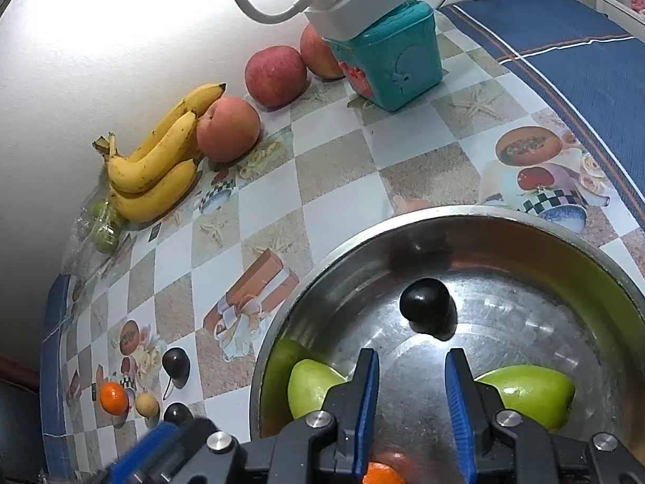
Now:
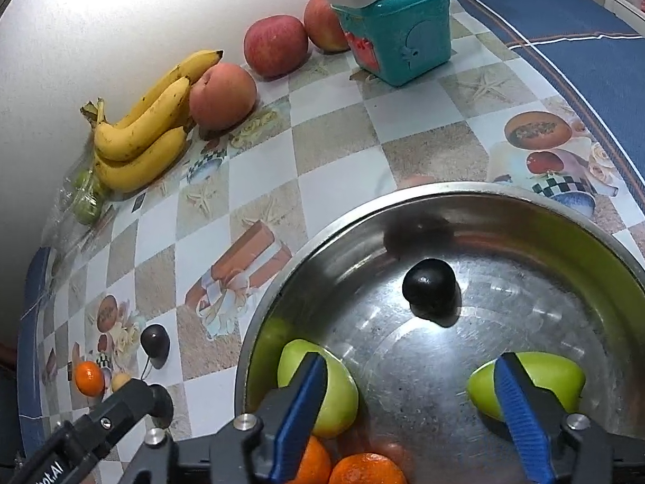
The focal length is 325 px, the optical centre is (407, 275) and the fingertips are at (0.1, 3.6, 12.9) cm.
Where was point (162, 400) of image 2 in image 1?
[184, 417]
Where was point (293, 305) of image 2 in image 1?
[301, 328]
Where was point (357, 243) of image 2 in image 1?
[356, 268]
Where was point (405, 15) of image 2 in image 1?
[392, 42]
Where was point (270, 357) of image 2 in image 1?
[281, 377]
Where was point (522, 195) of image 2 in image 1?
[507, 215]
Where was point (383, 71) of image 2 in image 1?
[377, 98]
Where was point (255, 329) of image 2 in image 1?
[266, 352]
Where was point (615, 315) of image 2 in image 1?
[606, 326]
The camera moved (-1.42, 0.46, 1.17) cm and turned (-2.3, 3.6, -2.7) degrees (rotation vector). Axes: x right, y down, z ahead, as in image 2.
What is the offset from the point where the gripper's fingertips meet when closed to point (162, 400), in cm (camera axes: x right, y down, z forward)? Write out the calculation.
In image 1: (184, 417)
Lens distortion: too large to triangulate
Estimated depth ~ 17.9 cm
Right of the camera ~ -18.5 cm
Down from the camera ~ 9.4 cm
From the fingertips = (right, down, depth) - fingertips = (-18.5, 9.4, 17.9) - (0.1, 3.6, 12.9) = (-18.6, 5.8, 5.0) cm
Between the fingers? no
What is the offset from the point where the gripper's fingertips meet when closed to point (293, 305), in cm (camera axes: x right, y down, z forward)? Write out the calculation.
In image 1: (301, 328)
Lens distortion: small
Without the rotation = (301, 328) rotated by (2.3, -3.6, 2.7) degrees = (276, 310)
Shift in x = 276 - 293 = -17 px
Pixels from centre = 276 - 407 = -131 px
Depth = (focal length * move right - pixels from centre * move ahead) / shift = (325 * (-1.42) - (-131) * 1.17) / (-17) = (-461.5 - (-153.27)) / (-17) = -308.23 / (-17) = 18.1 cm
Right of the camera ~ -6.7 cm
Down from the camera ~ 1.8 cm
From the fingertips = (right, down, depth) - fingertips = (-6.7, 1.8, 18.1) - (0.1, 3.6, 12.9) = (-6.8, -1.8, 5.2) cm
Between the fingers? no
